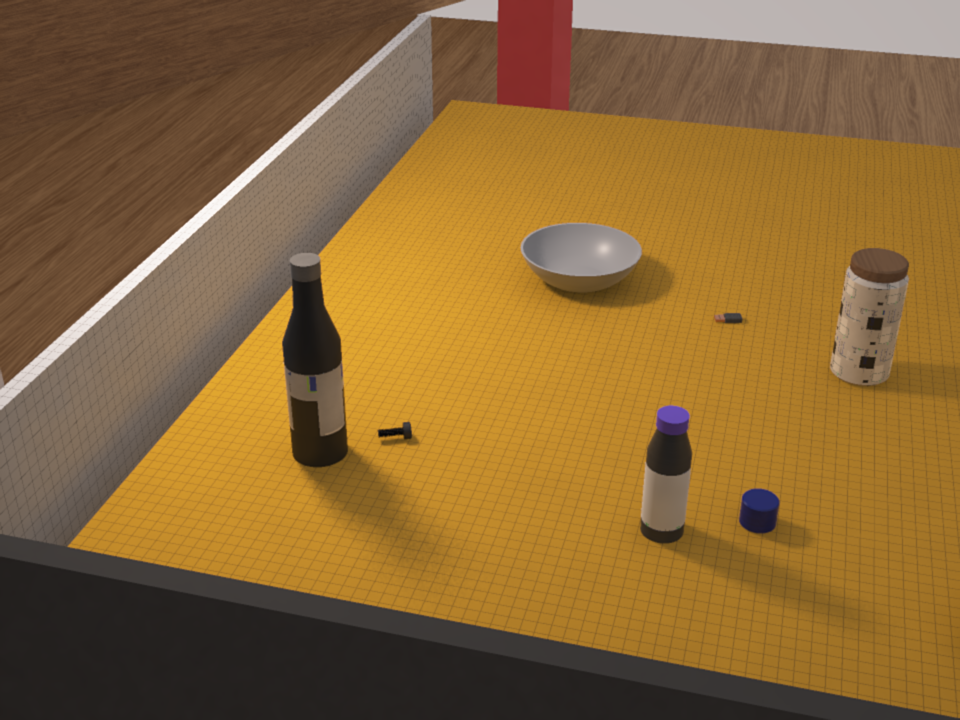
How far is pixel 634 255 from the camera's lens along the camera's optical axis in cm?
167.2

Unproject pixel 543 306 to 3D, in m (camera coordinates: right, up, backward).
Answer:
(0.083, 0.070, -1.623)

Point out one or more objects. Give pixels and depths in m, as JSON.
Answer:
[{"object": "cylinder", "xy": [759, 511], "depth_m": 1.211}, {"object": "bottle", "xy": [313, 371], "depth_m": 1.257}]

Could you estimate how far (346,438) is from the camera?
1.332 meters

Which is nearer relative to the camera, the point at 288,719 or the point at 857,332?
the point at 288,719

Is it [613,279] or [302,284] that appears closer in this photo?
[302,284]

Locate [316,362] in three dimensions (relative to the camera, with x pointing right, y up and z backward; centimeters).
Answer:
(-16.5, -0.3, -125.3)

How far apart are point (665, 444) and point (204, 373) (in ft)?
2.115

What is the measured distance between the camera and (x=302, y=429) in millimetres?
1297

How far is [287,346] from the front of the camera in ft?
4.118

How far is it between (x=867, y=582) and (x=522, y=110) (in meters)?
1.307

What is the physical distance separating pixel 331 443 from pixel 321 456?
0.059ft

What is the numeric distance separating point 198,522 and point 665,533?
1.516ft

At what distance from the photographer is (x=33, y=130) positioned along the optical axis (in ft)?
14.911

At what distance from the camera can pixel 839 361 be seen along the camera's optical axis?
57.29 inches

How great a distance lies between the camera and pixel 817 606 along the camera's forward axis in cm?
113.7

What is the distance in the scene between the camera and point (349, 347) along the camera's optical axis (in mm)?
1533

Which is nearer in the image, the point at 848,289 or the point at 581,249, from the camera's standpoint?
the point at 848,289
